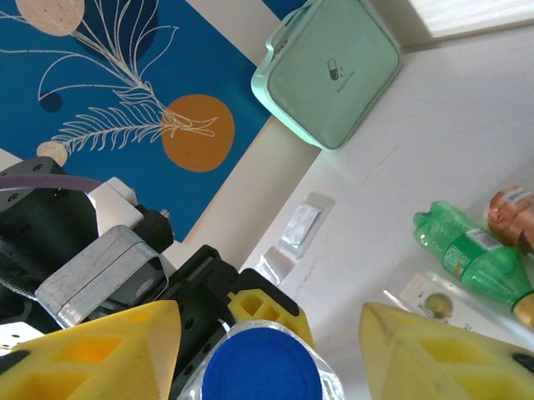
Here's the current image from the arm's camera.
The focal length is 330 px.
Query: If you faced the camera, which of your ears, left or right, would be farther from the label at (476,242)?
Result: right
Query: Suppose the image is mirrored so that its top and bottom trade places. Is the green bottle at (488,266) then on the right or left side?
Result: right
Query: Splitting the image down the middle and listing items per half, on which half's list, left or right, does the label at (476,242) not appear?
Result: left
